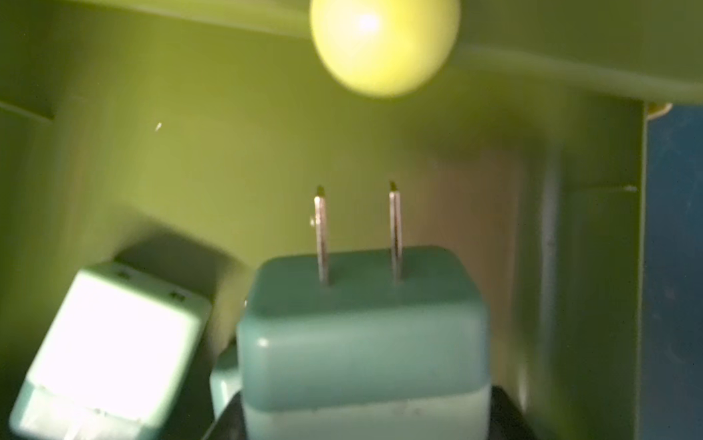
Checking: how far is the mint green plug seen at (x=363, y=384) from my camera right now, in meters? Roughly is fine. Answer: I'd estimate 0.07 m.
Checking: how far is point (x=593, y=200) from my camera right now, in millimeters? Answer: 163 mm, roughly.
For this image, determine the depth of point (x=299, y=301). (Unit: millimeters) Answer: I'd estimate 76 mm.
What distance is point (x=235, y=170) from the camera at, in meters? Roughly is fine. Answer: Depth: 0.17 m.
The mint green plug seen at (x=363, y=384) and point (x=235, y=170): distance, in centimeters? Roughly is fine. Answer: That's roughly 11 cm.
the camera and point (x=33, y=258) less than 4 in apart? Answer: No
